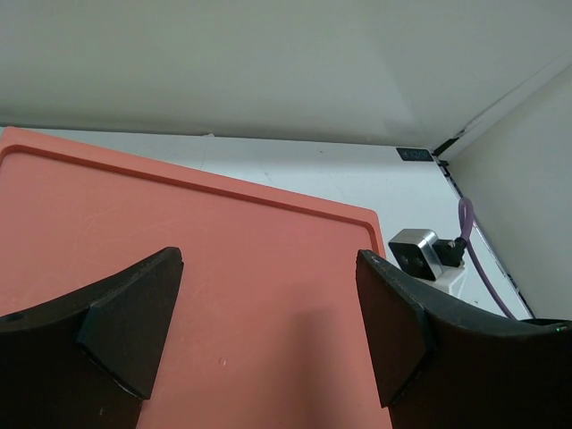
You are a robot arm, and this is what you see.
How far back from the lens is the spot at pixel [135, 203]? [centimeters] 15.2 centimeters.
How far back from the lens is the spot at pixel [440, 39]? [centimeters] 48.3 centimeters.
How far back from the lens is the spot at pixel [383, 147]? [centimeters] 69.4 centimeters.
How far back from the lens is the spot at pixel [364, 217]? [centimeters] 21.5 centimeters.
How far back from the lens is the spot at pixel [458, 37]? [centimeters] 49.2 centimeters.
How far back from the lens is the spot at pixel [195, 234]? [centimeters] 15.8 centimeters.
